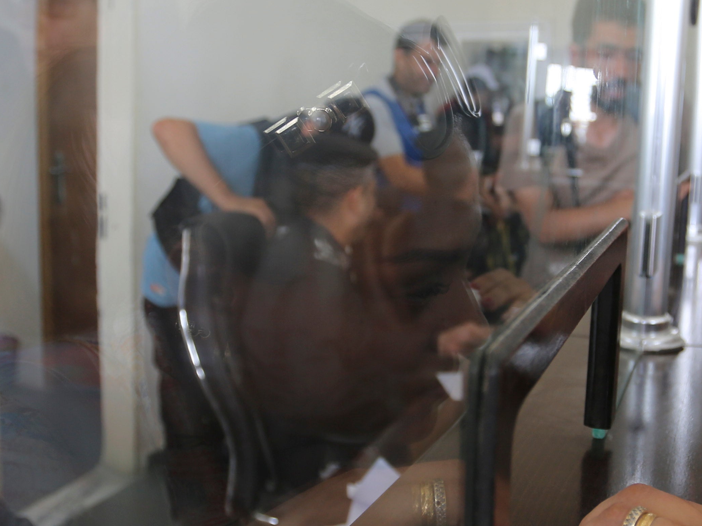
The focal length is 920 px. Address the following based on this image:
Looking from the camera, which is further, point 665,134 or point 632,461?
point 665,134

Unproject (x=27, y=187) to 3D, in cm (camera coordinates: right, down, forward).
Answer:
(-33, -8, 100)

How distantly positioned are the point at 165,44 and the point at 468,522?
1153 mm

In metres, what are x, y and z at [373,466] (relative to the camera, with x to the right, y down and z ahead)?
(0.03, 0.22, 0.97)

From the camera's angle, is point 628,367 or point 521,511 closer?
point 521,511

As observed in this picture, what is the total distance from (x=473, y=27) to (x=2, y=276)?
140cm

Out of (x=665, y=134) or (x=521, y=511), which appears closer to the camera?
(x=521, y=511)

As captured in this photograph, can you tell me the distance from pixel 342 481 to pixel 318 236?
895mm

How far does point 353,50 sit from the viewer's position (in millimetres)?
1921

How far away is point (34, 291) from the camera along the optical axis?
100 centimetres

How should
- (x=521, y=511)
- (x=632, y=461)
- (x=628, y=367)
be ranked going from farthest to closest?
(x=628, y=367)
(x=632, y=461)
(x=521, y=511)

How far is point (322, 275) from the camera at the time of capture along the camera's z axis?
170cm

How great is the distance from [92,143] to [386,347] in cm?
66

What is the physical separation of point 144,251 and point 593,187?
92 cm

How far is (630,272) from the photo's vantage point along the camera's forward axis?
1.30 metres

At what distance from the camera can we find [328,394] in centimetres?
170

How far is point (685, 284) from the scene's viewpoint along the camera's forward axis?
190 centimetres

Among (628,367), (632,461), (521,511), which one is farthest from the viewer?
(628,367)

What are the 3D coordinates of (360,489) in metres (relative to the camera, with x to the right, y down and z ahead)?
(0.01, 0.18, 0.73)

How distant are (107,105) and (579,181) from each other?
0.95m

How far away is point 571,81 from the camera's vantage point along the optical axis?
6.28 feet

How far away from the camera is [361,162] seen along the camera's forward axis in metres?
1.64

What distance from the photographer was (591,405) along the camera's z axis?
87 centimetres
